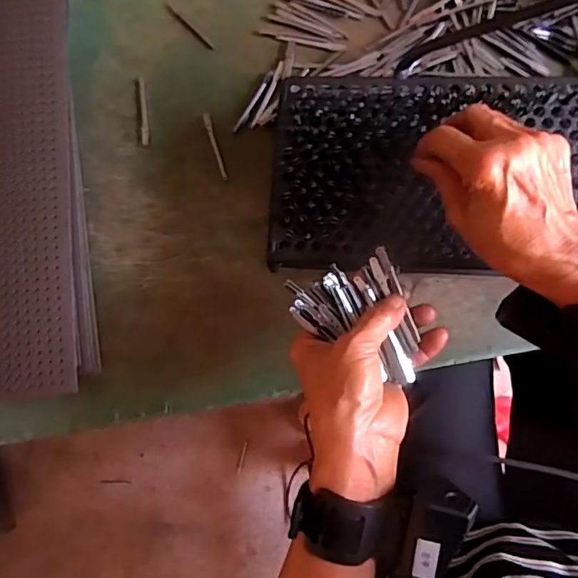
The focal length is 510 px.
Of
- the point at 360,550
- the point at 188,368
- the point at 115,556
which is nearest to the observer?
the point at 360,550

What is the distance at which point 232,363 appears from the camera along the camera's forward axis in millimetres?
432

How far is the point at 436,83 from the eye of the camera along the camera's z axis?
0.38 meters

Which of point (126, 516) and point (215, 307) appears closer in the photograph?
point (215, 307)

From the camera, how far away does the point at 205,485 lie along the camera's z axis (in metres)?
1.01

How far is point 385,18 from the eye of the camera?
1.523 ft

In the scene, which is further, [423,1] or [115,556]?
[115,556]

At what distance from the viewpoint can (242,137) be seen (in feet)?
1.53

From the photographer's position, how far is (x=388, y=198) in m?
0.36

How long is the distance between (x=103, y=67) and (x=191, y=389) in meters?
0.32

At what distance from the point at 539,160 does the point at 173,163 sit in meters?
0.31

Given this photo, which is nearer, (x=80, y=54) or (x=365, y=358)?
(x=365, y=358)

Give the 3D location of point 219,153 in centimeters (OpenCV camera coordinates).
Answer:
(-6.3, -12.4, 46.7)

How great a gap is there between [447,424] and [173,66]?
0.41 metres

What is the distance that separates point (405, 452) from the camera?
41.1cm

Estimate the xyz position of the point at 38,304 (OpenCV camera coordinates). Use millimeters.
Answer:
(-250, 15, 512)

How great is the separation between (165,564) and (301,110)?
957 mm

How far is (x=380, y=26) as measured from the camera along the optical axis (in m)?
0.47

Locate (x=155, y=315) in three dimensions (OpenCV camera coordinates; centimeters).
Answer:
(-11.7, 2.3, 45.1)

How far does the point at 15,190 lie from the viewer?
0.51 m

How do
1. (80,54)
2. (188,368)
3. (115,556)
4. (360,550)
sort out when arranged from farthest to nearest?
1. (115,556)
2. (80,54)
3. (188,368)
4. (360,550)

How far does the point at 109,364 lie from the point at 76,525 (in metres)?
0.73

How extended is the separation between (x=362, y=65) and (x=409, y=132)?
12.6cm
